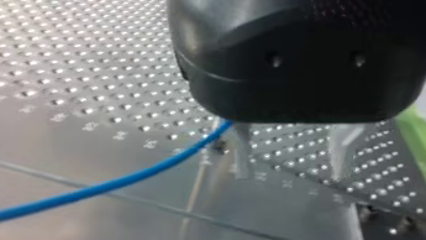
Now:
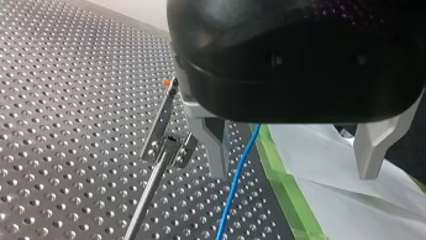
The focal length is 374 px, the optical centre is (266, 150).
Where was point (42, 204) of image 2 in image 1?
[148, 86]
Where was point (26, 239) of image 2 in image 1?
[127, 106]
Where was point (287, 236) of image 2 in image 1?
[411, 167]
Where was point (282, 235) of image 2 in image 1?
[405, 165]
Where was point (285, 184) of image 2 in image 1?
[416, 125]
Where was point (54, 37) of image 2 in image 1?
out of view
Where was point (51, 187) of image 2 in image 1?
[160, 77]
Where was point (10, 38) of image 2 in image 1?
out of view
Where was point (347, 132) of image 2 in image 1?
out of view
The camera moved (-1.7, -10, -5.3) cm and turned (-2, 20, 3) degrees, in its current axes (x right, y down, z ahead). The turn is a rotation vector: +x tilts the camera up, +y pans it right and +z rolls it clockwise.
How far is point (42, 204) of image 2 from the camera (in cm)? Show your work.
In image 1: (148, 86)
Lens distortion: small
With the camera's turn undone = (148, 86) rotated by (2, -20, -3) degrees = (-27, 69)
Shift in y = 69 - 204 = -135 px
Pixels from centre = 69 - 150 = -81 px
Depth = (focal length * move down - pixels from centre * move ahead) / shift = (374 * (-10) - (-81) * (-5.3)) / (-135) = (-3740 - 429.3) / (-135) = -4169.3 / (-135) = 30.9 cm
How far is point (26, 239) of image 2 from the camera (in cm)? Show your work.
In image 1: (127, 106)
Lens distortion: small
With the camera's turn undone = (127, 106) rotated by (2, -20, -3) degrees = (-57, 94)
Shift in y = 94 - 239 = -145 px
Pixels from centre = 94 - 150 = -56 px
Depth = (focal length * move down - pixels from centre * move ahead) / shift = (374 * (-10) - (-56) * (-5.3)) / (-145) = (-3740 - 296.8) / (-145) = -4036.8 / (-145) = 27.8 cm
